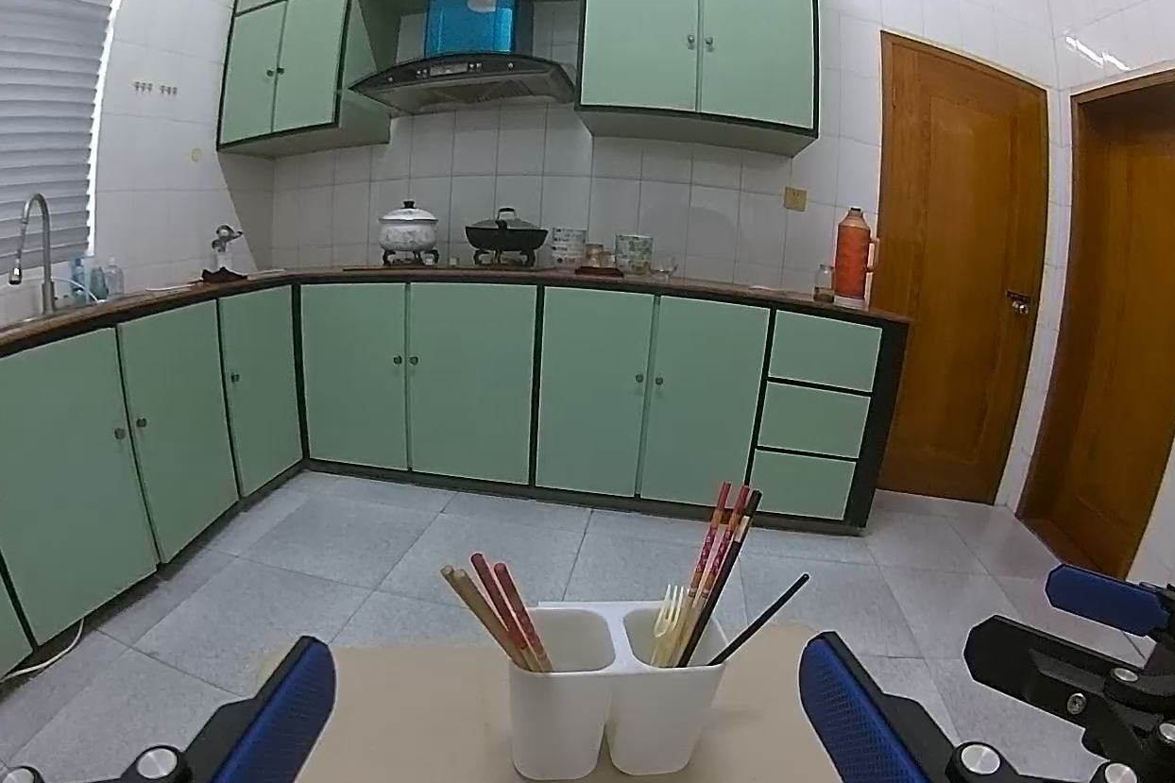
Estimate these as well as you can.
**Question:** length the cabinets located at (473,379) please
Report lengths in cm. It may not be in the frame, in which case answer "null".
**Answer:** 67.7

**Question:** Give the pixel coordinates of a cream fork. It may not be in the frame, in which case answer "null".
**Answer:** (669,621)

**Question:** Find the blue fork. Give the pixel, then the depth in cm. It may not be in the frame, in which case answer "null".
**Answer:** null

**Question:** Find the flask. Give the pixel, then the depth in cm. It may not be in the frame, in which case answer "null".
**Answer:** (853,256), 168.6 centimetres

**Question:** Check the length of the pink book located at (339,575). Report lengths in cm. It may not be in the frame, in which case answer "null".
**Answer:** null

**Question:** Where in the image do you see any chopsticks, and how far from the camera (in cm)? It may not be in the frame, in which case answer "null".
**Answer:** (724,553), 41.3 centimetres

